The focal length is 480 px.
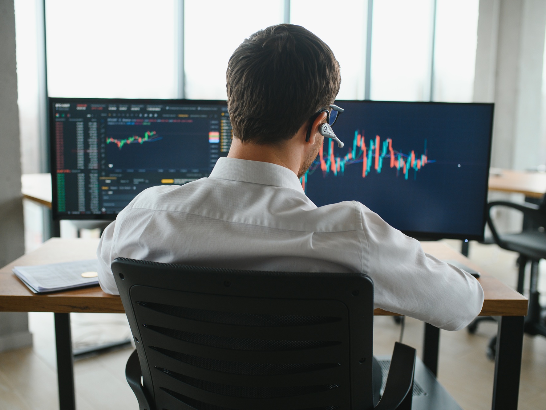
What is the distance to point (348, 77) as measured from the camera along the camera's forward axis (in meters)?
5.10

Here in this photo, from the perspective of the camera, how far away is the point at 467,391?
204 centimetres

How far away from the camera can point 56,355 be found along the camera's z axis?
1592 millimetres

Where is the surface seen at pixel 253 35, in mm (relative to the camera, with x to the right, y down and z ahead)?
(-38, -323, 909)

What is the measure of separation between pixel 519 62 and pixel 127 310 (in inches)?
216

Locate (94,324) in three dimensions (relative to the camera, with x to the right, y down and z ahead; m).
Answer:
(-0.99, 0.66, 2.62)

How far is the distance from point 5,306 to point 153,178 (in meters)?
0.56

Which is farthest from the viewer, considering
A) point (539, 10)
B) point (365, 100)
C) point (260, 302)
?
point (539, 10)

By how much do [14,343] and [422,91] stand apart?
188 inches

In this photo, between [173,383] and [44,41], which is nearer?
[173,383]

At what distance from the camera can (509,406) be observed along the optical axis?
1.12m

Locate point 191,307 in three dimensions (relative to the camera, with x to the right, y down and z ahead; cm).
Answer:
(-12, 15, 69)

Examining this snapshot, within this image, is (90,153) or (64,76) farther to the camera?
(64,76)

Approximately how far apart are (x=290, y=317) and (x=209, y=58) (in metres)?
3.85

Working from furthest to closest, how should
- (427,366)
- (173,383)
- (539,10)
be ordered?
(539,10) → (427,366) → (173,383)

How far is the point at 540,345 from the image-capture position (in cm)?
250

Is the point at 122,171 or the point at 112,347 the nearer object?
the point at 122,171

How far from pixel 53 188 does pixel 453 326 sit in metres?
1.16

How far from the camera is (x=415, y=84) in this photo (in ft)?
17.8

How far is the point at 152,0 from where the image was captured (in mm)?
3901

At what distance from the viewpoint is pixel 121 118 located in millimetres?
1422

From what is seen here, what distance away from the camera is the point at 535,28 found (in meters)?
5.09

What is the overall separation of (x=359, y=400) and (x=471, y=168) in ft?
2.73
